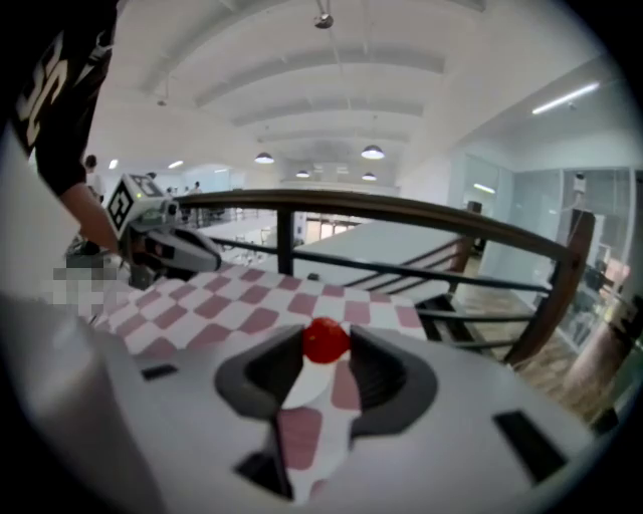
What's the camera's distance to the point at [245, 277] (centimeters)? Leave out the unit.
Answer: 49.0
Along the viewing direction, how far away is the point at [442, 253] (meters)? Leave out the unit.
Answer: 1.757
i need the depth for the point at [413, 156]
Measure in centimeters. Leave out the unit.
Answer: 379.3
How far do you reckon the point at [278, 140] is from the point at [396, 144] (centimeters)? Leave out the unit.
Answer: 444.2
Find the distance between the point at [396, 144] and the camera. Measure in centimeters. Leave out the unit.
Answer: 437.6
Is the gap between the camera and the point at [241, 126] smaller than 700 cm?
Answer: yep
